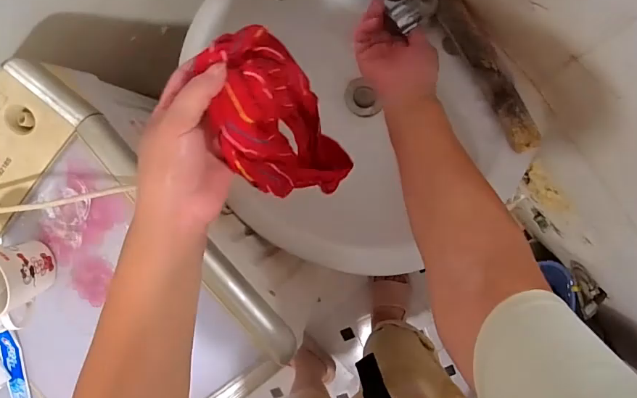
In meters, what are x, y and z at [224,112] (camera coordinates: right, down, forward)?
(-0.065, -0.062, 0.306)

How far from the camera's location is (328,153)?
21.07 inches

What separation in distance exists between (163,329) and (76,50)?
500mm

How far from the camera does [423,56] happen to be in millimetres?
448

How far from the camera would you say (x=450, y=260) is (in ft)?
1.109

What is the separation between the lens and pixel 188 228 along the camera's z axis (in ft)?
0.926

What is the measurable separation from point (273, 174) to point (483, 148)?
285 millimetres

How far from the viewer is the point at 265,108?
0.312 meters

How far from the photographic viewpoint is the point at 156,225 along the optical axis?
27.0 cm

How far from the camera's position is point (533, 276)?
331mm

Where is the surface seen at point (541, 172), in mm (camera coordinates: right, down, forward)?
(399, -55, 728)

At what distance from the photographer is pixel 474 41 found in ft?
1.615

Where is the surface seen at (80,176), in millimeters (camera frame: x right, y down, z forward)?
(-258, -30, 439)

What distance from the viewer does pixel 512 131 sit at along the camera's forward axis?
50.6 cm
